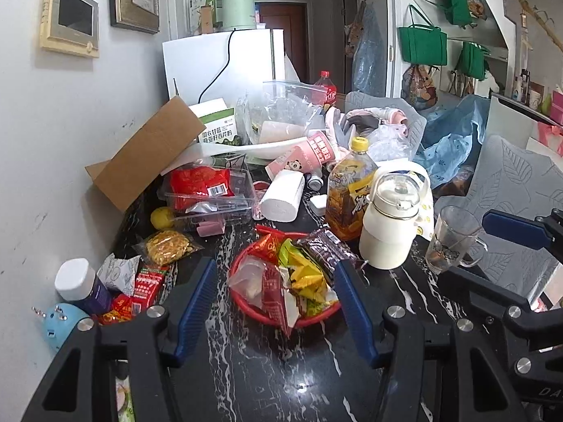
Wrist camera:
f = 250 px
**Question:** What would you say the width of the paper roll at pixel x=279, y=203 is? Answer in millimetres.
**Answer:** 75 mm

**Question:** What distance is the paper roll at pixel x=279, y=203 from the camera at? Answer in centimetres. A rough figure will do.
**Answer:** 52 cm

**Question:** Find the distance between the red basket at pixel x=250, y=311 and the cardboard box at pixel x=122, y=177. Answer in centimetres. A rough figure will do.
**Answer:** 32 cm

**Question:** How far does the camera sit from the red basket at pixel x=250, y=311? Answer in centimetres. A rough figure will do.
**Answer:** 30 cm

